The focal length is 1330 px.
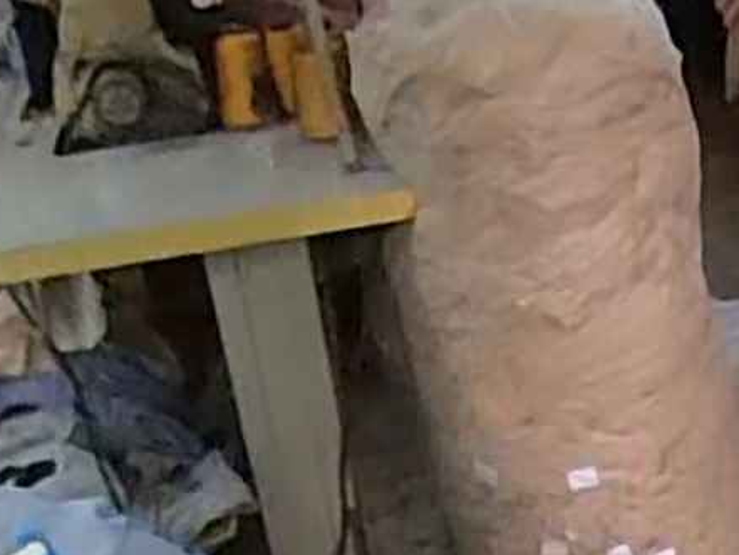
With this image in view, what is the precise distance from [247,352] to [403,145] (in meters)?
0.462

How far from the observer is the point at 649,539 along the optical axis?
1.484 meters

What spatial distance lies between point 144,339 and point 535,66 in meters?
1.046

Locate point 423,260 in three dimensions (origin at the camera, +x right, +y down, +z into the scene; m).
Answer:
(0.058, -0.018, 1.416)

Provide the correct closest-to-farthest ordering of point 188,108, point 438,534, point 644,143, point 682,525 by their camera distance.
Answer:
point 644,143 < point 682,525 < point 188,108 < point 438,534

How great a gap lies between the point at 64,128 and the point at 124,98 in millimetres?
116

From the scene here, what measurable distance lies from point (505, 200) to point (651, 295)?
0.191 m

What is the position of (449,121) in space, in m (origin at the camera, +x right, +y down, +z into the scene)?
(0.079, -0.152, 1.306)

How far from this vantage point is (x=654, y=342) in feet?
4.559

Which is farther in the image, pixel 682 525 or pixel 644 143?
pixel 682 525

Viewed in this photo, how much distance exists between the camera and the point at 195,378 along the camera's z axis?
222.7 cm

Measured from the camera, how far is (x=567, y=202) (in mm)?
1320

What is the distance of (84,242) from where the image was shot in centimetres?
142.1

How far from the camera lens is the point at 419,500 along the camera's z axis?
2047 mm

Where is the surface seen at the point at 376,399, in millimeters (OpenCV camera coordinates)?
(12, 186, 2029)

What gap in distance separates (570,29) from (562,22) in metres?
0.011

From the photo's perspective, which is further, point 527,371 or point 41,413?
point 41,413

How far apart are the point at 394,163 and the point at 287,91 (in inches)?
8.67

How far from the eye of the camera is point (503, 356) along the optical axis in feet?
4.572

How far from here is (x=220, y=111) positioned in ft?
5.518

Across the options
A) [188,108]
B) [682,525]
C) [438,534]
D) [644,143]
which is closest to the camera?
[644,143]

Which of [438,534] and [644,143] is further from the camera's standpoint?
[438,534]

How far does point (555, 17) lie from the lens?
4.283ft
